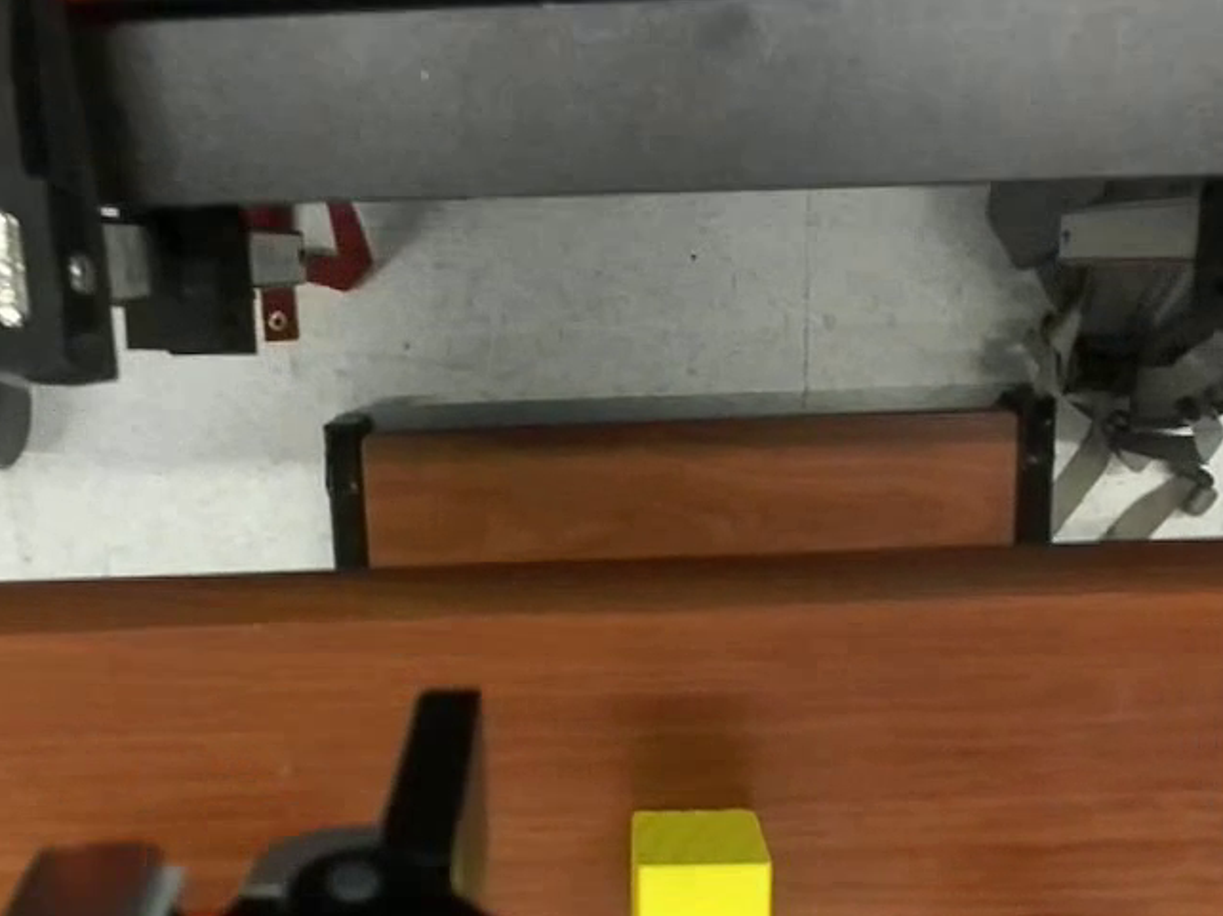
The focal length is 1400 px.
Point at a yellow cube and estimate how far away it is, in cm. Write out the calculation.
Pixel: (703, 901)
Edges: (629, 900), (772, 900)
Apparent size = 772 - 629 = 143 px
Physical size ≈ 3.1 cm
Distance = focal length * physical size / apparent size = 1400 * 3.1 / 143 = 30.3 cm
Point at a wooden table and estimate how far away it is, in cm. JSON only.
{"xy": [978, 730], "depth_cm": 32.8}
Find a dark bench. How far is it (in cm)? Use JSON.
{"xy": [749, 92], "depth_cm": 27.6}
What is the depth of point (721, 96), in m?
0.276
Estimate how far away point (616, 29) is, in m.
0.273
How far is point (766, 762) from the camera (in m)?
0.329
